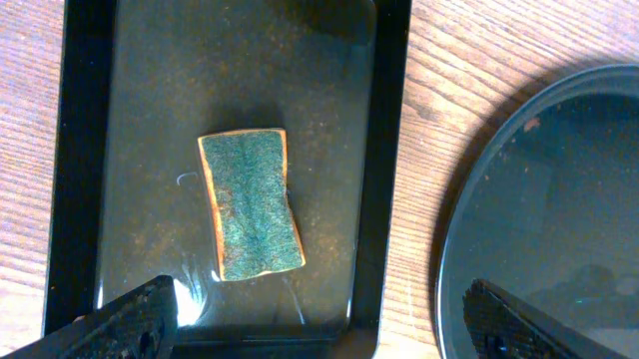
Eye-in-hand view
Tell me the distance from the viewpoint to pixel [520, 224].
10.7 inches
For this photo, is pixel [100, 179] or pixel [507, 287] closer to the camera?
Pixel [100, 179]
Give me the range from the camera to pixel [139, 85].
8.2 inches
